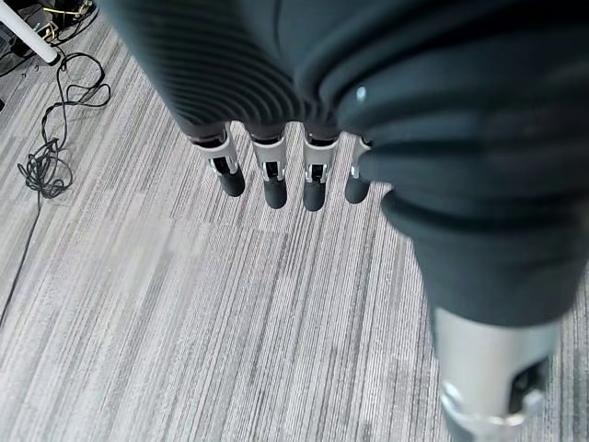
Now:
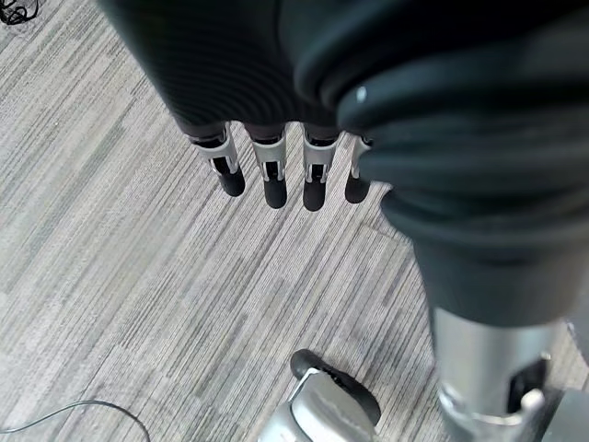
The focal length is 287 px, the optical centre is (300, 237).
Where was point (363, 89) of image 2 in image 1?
on the gripper
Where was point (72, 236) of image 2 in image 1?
[148, 381]
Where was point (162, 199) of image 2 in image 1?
[227, 308]
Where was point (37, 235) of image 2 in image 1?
[113, 392]
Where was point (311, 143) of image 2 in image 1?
on the gripper
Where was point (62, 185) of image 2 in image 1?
[127, 329]
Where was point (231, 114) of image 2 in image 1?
on the gripper
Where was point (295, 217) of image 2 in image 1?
[378, 277]
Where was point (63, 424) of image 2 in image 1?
out of view
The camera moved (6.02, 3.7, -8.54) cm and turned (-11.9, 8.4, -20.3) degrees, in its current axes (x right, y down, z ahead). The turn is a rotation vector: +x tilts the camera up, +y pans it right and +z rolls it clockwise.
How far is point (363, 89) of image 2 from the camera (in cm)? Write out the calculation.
Match in image 1: it moves with the camera, so can't triangulate
Depth by eye ≈ 5.4 cm
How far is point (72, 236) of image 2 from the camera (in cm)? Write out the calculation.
Match in image 1: (148, 381)
Lens distortion: small
Without the rotation = (148, 381) rotated by (11.9, -8.4, 20.3) degrees = (68, 255)
Parallax in y = 255 - 236 = 19 px
Pixels from centre = 255 - 237 = 18 px
Depth = (focal length · move down - pixels from centre · move ahead) / parallax = (287 · 3.7 - 18 · (-8.54)) / 19 = (1061.9 - (-153.72)) / 19 = 1215.62 / 19 = 64.0 cm
